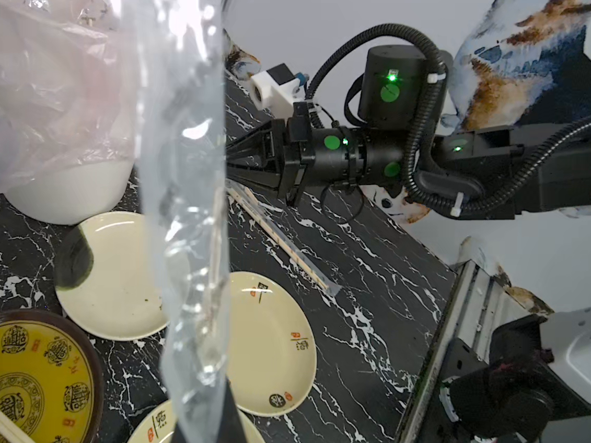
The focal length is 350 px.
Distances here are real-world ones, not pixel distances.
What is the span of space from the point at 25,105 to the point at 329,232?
473 mm

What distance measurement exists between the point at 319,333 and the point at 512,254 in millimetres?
420

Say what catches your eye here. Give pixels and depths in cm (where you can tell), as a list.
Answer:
- pink liner (22,104): 21.2 cm
- packaging (181,104)

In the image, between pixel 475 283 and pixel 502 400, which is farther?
pixel 475 283

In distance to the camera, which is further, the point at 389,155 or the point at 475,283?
the point at 475,283

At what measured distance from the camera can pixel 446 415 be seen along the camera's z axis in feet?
1.644

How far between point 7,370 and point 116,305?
0.110 meters

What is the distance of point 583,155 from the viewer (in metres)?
0.301

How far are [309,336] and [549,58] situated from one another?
19.87 inches

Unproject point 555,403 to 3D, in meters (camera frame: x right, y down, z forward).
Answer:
(0.232, 0.157, 0.412)

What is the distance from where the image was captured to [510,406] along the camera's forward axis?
1.399ft

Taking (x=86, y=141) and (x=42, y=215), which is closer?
(x=86, y=141)

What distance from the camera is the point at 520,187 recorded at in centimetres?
31.0

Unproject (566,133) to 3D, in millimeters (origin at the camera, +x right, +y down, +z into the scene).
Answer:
(188, -61, 304)

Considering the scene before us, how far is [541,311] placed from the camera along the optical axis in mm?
740

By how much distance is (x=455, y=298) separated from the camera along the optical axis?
667mm

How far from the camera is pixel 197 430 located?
7.3 centimetres

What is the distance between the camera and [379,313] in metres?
0.558
